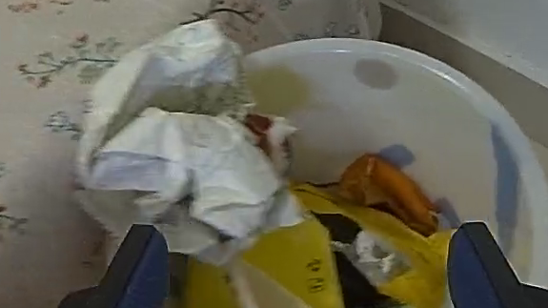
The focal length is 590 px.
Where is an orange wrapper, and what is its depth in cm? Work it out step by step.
Position in the image: (388, 184)
Endpoints: (345, 169), (440, 212)
Size in pixels = sqrt((440 - 345)^2 + (212 - 169)^2) = 104 px
True size ≈ 6.2 cm
Depth = focal length * true size / size in pixels = 590 * 6.2 / 104 = 35.2 cm
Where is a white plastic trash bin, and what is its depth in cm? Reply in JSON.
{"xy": [526, 179], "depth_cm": 23.6}
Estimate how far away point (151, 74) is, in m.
0.221
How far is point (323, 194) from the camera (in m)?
0.306
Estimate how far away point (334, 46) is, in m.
0.287
